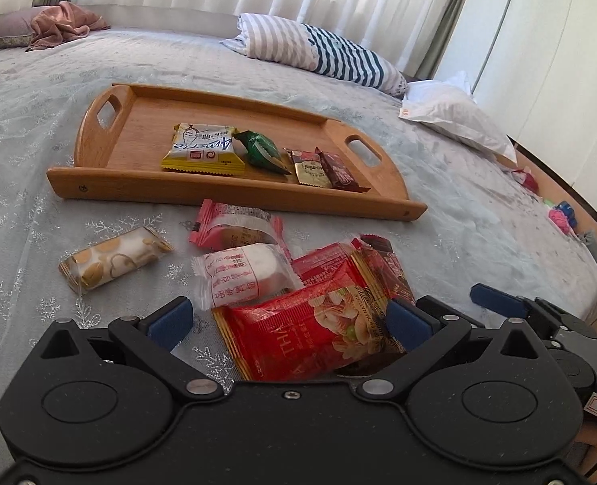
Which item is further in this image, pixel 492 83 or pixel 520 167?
pixel 492 83

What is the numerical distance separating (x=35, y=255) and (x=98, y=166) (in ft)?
0.325

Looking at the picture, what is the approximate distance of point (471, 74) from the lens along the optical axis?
48.90 inches

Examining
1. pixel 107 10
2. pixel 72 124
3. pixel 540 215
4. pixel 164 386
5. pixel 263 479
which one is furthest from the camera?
pixel 107 10

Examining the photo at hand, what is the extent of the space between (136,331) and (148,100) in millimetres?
374

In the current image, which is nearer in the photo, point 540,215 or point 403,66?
point 540,215

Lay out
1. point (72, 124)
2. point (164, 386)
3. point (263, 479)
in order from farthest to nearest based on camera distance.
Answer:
point (72, 124) → point (164, 386) → point (263, 479)

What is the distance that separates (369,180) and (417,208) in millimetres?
74

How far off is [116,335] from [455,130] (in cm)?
114.5

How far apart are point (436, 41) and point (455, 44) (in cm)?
21.0

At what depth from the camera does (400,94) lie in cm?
135.0

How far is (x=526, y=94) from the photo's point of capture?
961mm

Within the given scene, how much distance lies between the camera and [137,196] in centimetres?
19.7

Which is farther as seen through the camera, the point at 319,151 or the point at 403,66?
the point at 403,66

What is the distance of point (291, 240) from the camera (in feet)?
0.764

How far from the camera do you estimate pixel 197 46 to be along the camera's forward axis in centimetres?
89.6

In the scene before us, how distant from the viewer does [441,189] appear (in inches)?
18.03

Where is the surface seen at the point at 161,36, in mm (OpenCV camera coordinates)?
(-583, -870, 953)

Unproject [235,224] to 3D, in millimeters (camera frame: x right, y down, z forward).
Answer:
(-41, -12, 194)

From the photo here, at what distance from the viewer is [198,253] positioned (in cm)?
18.7

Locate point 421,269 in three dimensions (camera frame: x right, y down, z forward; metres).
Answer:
(0.114, 0.026, 0.261)

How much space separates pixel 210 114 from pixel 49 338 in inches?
14.13

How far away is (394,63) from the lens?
1592 millimetres
